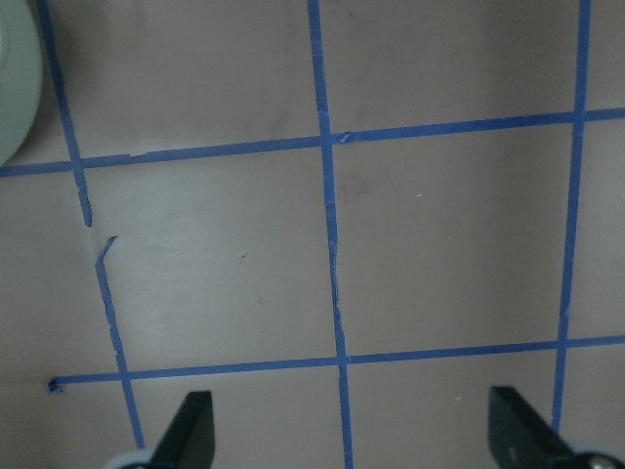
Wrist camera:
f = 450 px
The z-distance from the camera to the spot at pixel (364, 441) is 52.7 cm.
Between the spot at pixel (525, 314) and the spot at pixel (606, 192), the distance is 14.4 cm.
The camera is separated from the spot at pixel (606, 192) by 43.9 cm.
The spot at pixel (525, 314) has a depth from the camera of 47.7 cm.
From the spot at pixel (342, 238) to the spot at pixel (364, 441) it is 24.8 cm.
The picture puts the spot at pixel (304, 385) at a depth of 50.7 cm.
